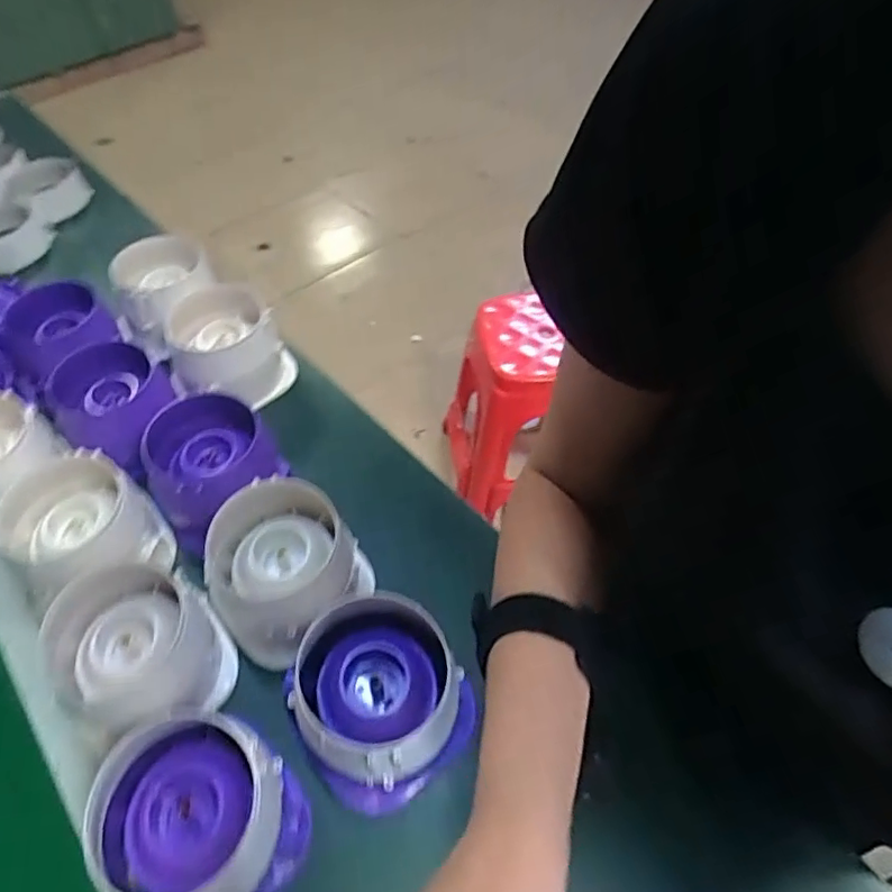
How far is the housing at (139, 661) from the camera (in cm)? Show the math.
Endpoints: (48, 674), (223, 627)
Physical span ≈ 14.9 cm
Apparent span = sqrt((223 - 48)^2 + (674 - 627)^2) = 181 px
Focal length ≈ 630 px
Distance = focal length * physical span / apparent span = 630 * 14.9 / 181 = 51.9 cm
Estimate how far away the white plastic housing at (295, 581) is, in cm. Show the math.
Endpoints: (220, 618), (338, 511)
Physical span ≈ 14.3 cm
Apparent span = sqrt((338 - 220)^2 + (618 - 511)^2) = 159 px
Distance = focal length * physical span / apparent span = 630 * 14.3 / 159 = 56.7 cm
